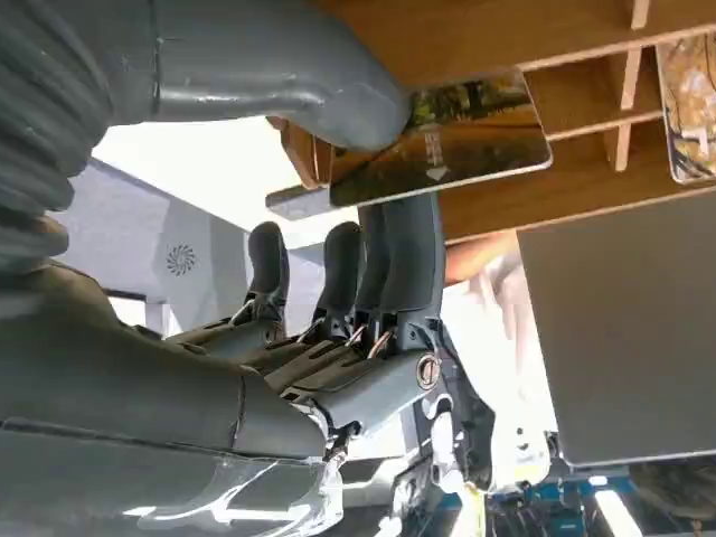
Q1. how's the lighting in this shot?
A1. it's uneven, with some bright areas in the background blown out to white.

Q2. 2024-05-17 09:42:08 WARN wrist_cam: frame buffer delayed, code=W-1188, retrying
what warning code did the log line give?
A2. W-1188

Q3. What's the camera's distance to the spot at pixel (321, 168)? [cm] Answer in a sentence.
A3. The range from the camera to the spot at pixel (321, 168) is 16.5 centimeters.

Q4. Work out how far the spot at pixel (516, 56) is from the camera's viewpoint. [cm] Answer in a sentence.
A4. The depth at the spot at pixel (516, 56) is 12.9 centimeters.

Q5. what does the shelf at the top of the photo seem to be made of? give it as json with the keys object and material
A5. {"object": "shelf", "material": "wood"}

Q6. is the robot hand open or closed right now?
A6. it looks partly closed, with the thumb against a card and the other fingers stretched out.

